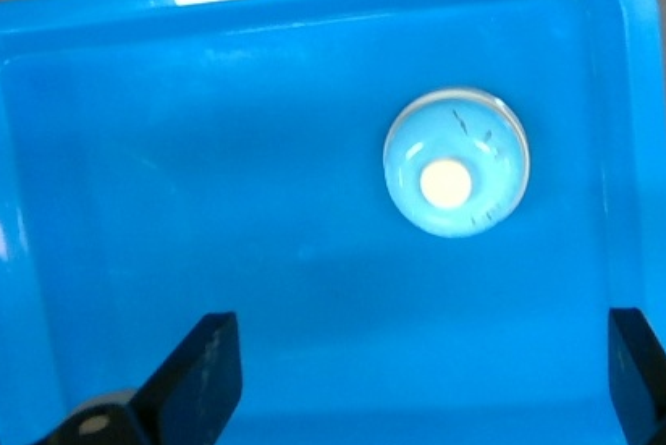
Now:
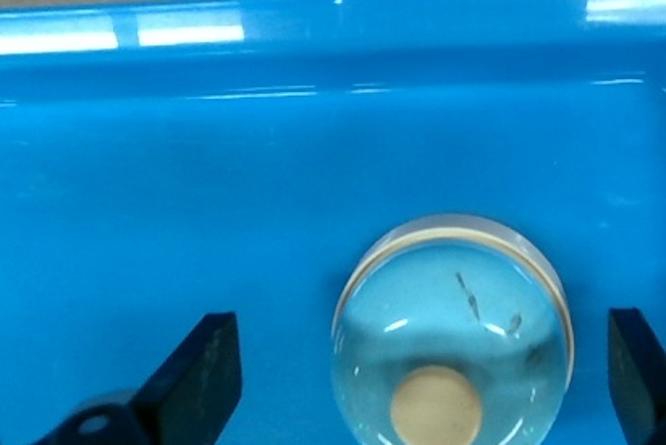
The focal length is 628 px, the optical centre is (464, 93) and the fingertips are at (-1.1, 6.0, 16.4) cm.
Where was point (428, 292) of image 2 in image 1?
[438, 122]
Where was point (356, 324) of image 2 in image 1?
[399, 142]
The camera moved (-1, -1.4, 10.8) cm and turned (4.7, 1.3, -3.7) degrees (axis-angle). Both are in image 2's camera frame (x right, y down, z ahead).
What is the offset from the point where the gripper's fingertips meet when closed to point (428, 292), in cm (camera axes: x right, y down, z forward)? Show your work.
In image 1: (438, 122)
Lens distortion: small
Corrected for the turn = (438, 122) rotated by (-4.7, -1.3, 3.7) degrees = (420, 172)
Shift in y = 172 - 292 = -120 px
Pixels from centre = 172 - 93 = 79 px
Depth = (focal length × move down - pixels from centre × move ahead) / shift = (628 × (-1.4) - 79 × 10.8) / (-120) = (-879.2 - 853.2) / (-120) = -1732.4 / (-120) = 14.4 cm
Right of the camera = (x - centre x) × depth / focal length = (428 - 464) × 14.4 / 628 = -0.8 cm
Down from the camera = (y - centre y) × depth / focal length = (292 - 93) × 14.4 / 628 = 4.6 cm
Offset = (right, down, depth) - fingertips = (-0.8, 4.6, 14.4) - (-1.1, 6.0, 16.4) = (0.3, -1.4, -2.0) cm
If I closed now, would that point be between the fingertips? maybe
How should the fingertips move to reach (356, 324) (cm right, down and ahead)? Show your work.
In image 1: (399, 142)
Lens distortion: small
Corrected for the turn = (399, 142) rotated by (-4.7, -1.3, 3.7) degrees = (379, 190)
Shift in y = 190 - 324 = -134 px
Pixels from centre = 190 - 93 = 97 px
Depth = (focal length × move down - pixels from centre × move ahead) / shift = (628 × (-1.4) - 97 × 10.8) / (-134) = (-879.2 - 1047.6) / (-134) = -1926.8 / (-134) = 14.4 cm
Right of the camera = (x - centre x) × depth / focal length = (356 - 464) × 14.4 / 628 = -2.5 cm
Down from the camera = (y - centre y) × depth / focal length = (324 - 93) × 14.4 / 628 = 5.3 cm
Offset = (right, down, depth) - fingertips = (-2.5, 5.3, 14.4) - (-1.1, 6.0, 16.4) = (-1.4, -0.7, -2.0) cm
If I closed now, would that point be between the fingertips? yes
